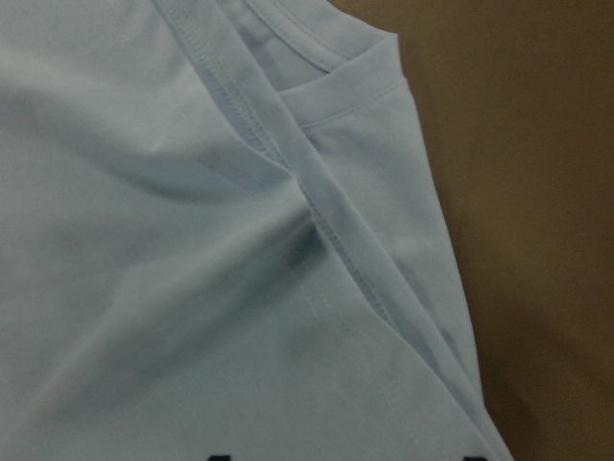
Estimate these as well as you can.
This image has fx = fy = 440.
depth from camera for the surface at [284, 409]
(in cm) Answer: 17.0 cm
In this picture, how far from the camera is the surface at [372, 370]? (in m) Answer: 0.165 m
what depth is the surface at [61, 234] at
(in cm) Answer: 19.2 cm
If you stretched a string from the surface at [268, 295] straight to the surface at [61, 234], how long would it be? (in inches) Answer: 3.8 in
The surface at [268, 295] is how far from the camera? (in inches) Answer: 6.9 in
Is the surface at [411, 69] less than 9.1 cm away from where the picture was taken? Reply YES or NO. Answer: NO
